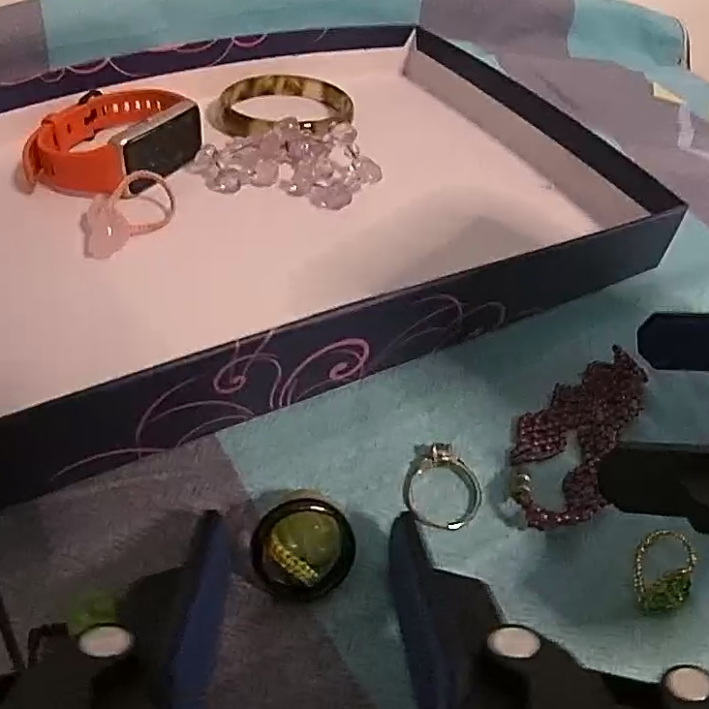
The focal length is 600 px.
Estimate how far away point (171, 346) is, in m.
0.161
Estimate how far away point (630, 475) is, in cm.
11.6
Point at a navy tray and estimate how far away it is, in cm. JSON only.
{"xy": [205, 396], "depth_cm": 13.1}
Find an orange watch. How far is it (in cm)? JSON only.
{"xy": [108, 144], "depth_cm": 18.6}
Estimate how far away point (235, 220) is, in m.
0.199
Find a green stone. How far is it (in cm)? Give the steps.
Position in the image: (306, 548)
Endpoints: (263, 588), (340, 511)
Size in the image = sqrt((340 - 263)**2 + (588 - 511)**2) = 109 px
Physical size ~ 2.3 cm
Depth = focal length * physical size / size in the image = 600 * 2.3 / 109 = 12.7 cm
